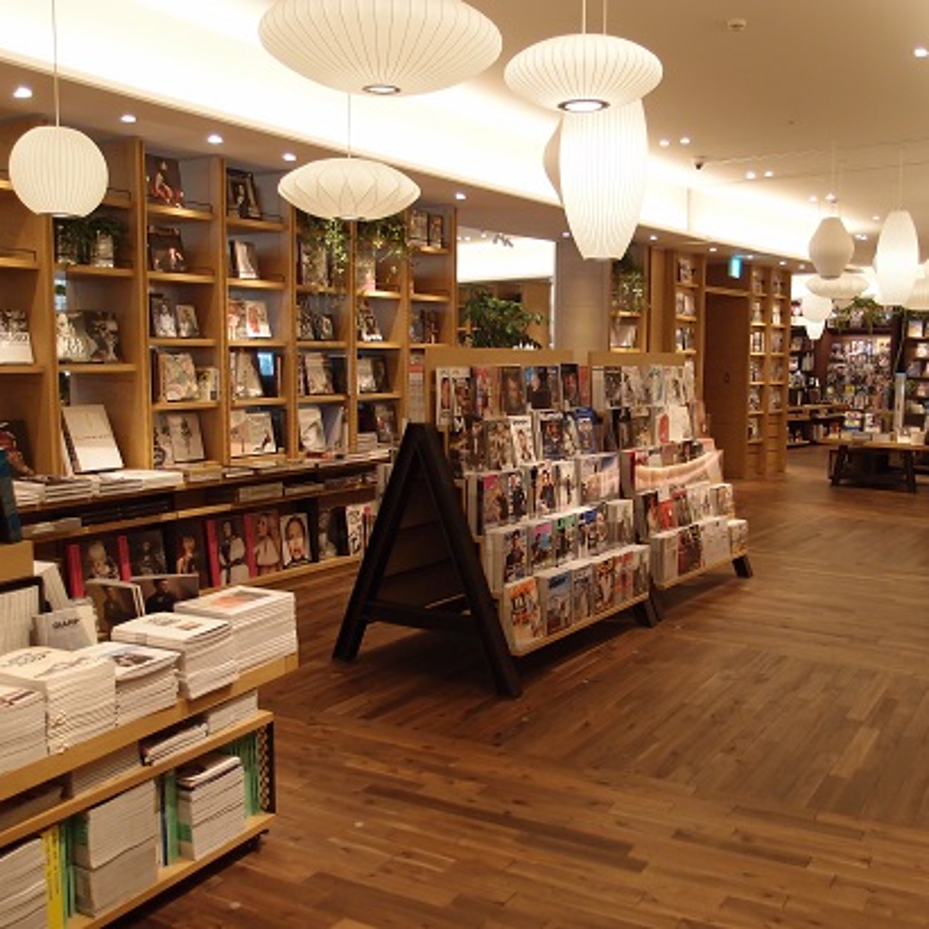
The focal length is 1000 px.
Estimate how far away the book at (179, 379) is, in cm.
665.0
